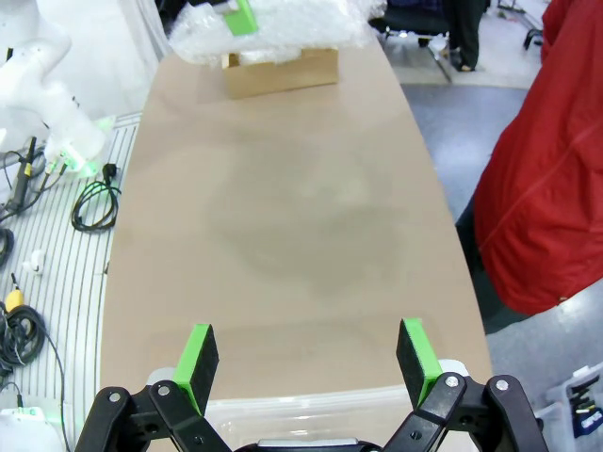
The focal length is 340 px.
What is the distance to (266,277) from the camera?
513 millimetres

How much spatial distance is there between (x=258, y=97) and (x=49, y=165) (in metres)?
0.63

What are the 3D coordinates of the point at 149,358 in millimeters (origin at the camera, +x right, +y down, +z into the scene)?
(-231, 189, 461)

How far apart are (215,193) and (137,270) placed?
19.3cm

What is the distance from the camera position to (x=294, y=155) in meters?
0.62

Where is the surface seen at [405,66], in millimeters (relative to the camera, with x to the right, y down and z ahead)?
(732, -1180, 2148)

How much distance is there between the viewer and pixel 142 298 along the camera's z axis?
50.8cm

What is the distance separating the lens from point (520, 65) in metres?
2.17

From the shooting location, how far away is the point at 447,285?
1.594 ft

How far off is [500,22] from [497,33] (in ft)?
1.09

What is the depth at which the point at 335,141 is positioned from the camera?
63.2 centimetres

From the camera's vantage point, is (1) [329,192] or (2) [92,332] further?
(2) [92,332]

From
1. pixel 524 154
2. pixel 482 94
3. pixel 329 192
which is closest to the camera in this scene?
pixel 524 154

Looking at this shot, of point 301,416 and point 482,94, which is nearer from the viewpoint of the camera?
point 301,416

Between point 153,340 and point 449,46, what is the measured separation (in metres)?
2.66

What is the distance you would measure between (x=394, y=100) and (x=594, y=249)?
494 mm

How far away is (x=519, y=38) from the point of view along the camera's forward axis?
2.39m

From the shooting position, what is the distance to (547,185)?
0.41 meters

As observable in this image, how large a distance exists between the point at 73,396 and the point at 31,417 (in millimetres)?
120

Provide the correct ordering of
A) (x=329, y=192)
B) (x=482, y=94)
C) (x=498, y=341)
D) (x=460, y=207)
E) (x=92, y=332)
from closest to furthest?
(x=329, y=192) < (x=92, y=332) < (x=498, y=341) < (x=460, y=207) < (x=482, y=94)

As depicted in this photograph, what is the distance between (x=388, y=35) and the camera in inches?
87.52

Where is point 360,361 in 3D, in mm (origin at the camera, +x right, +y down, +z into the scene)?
(80, 175, 445)
